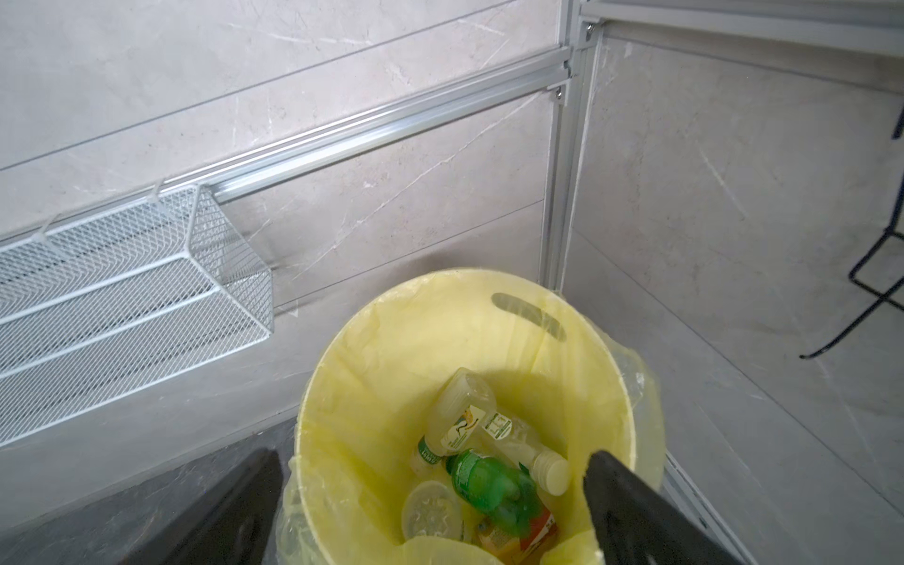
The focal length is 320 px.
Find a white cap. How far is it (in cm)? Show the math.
Position in the image: (551, 473)
Opposite edges: (542, 488), (561, 457)
Size in the image = √((561 − 542)² + (488 − 457)²) = 36 px
True size ≈ 4.1 cm
Distance from the camera = focal length × true size ÷ size in the image = 320 × 4.1 ÷ 36 = 36.4 cm
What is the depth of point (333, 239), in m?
0.440
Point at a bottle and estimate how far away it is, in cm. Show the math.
Position in the image: (466, 403)
Opposite edges: (414, 471), (484, 381)
Size in the image = √((484 − 414)² + (471 − 381)²) = 114 px
True size ≈ 15.5 cm
Distance from the camera = focal length × true size ÷ size in the image = 320 × 15.5 ÷ 114 = 43.5 cm
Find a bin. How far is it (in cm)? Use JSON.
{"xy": [475, 318], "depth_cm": 38.8}
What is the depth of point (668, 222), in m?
0.356
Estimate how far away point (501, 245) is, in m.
0.545
